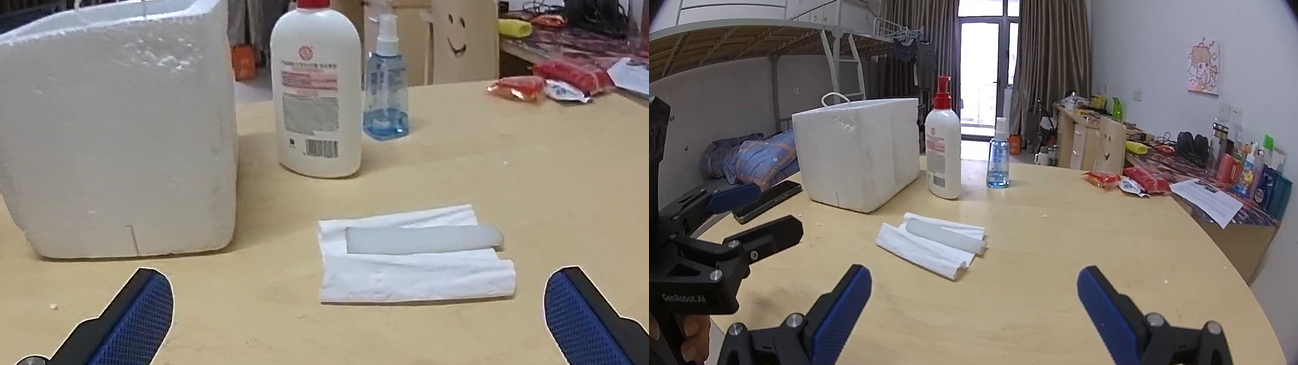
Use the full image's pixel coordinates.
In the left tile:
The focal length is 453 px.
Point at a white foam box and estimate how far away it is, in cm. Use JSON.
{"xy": [111, 128], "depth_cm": 24.5}
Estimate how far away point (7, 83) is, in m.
0.22
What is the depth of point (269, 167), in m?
0.41
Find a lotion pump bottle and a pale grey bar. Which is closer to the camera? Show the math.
Lotion pump bottle: at (317, 91), depth ≈ 36.3 cm
Pale grey bar: at (419, 239), depth ≈ 29.9 cm
Compare the depths: 29.9 < 36.3
Closer: pale grey bar
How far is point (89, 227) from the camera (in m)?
0.27
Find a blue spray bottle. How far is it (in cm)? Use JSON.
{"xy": [386, 84], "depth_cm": 45.5}
